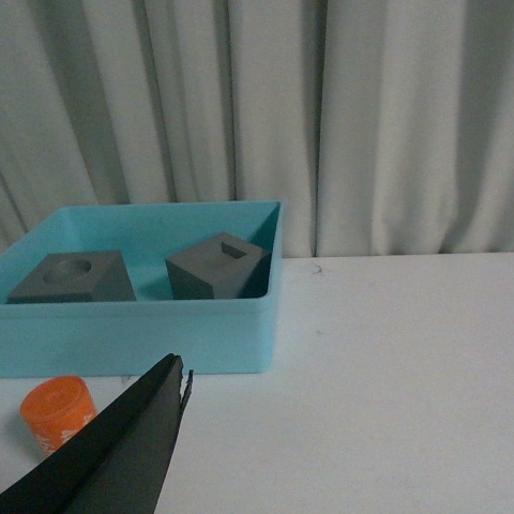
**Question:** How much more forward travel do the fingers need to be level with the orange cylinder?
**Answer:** 0.140 m

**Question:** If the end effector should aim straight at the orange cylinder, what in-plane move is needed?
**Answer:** 0.191 m left; 0.182 m down

